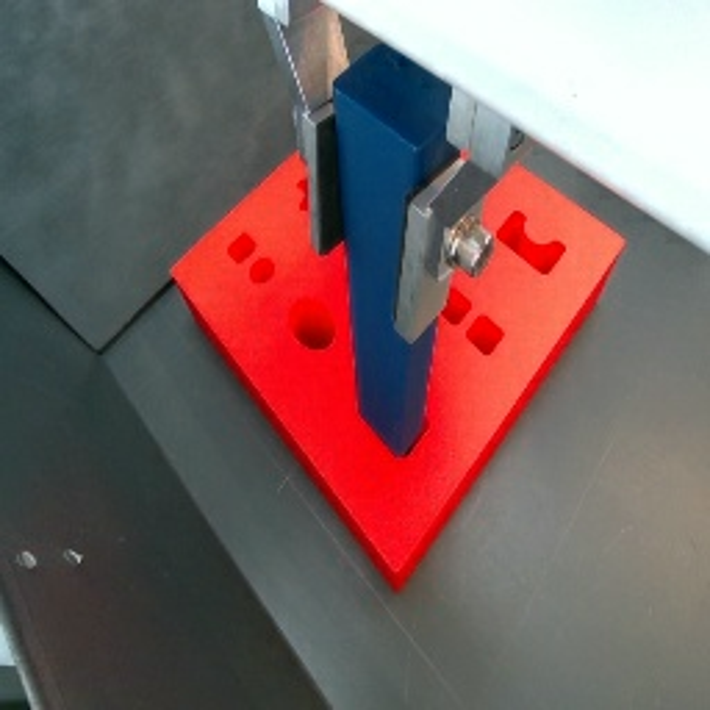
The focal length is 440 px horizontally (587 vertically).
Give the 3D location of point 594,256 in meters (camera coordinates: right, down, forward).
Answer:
(0.166, -0.051, 0.288)

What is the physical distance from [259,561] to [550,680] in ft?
0.587

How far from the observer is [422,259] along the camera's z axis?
11.9 cm

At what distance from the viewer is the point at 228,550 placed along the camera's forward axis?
0.939 ft

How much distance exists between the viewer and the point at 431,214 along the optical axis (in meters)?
0.110

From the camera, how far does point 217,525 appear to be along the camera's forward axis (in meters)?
0.294

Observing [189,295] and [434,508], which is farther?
[189,295]

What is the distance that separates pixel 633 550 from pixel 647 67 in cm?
26.7

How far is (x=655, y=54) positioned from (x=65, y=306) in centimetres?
38.9

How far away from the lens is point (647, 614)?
0.248 metres

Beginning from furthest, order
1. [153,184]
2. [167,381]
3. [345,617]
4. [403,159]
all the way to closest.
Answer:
[153,184], [167,381], [345,617], [403,159]

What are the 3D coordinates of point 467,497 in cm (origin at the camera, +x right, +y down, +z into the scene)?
(7.9, 6.9, 28.4)

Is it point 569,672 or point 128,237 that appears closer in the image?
point 569,672

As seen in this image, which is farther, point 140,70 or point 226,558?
point 140,70

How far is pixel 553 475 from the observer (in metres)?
0.284

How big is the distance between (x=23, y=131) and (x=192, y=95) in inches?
5.06

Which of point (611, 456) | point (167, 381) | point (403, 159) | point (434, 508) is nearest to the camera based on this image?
point (403, 159)

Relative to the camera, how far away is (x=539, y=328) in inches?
10.66

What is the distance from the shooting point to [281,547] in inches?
11.14

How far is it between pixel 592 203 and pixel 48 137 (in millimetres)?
443

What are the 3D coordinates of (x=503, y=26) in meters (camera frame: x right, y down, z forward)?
(0.026, -0.041, 0.072)

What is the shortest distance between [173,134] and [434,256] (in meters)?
0.330

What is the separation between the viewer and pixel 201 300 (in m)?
0.308
